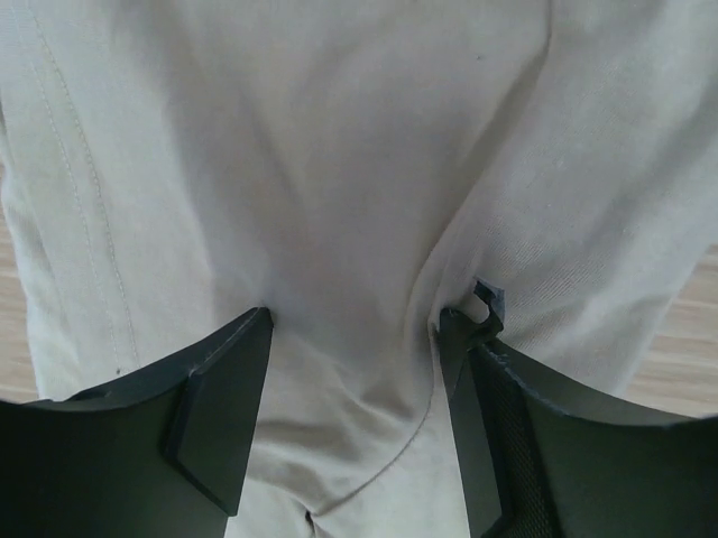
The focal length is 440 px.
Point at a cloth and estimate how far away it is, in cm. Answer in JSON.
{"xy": [328, 163], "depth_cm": 13.6}
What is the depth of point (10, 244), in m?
0.154
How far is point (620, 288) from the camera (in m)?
0.140
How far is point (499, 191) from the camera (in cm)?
13.3
